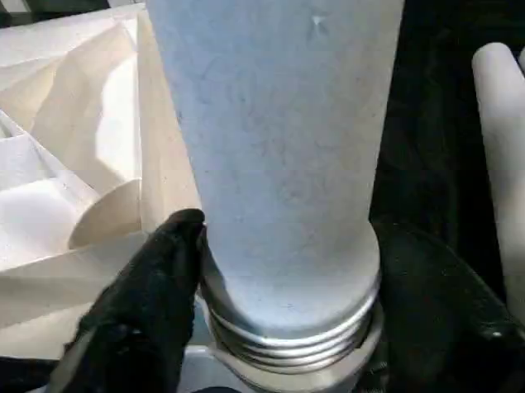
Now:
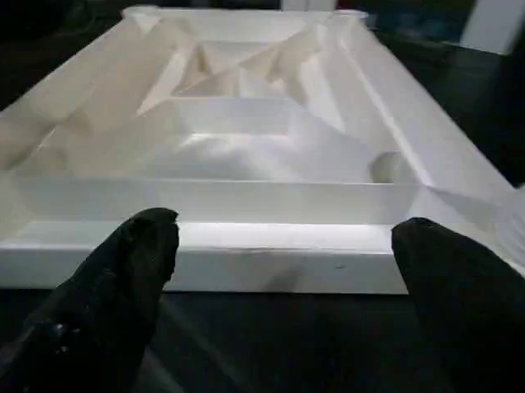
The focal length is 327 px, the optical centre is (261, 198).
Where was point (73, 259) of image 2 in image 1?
out of view
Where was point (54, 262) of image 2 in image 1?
out of view
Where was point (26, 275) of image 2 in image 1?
out of view
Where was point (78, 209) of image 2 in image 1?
out of view
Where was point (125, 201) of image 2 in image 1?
out of view
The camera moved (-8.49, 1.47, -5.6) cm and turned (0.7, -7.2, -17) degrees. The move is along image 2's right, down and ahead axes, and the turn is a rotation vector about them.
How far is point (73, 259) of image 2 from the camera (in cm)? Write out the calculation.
Match in image 1: out of view, so can't triangulate
Depth by eye ≈ 14.4 cm
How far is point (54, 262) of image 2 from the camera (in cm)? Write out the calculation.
Match in image 1: out of view, so can't triangulate
Depth by eye ≈ 14.7 cm
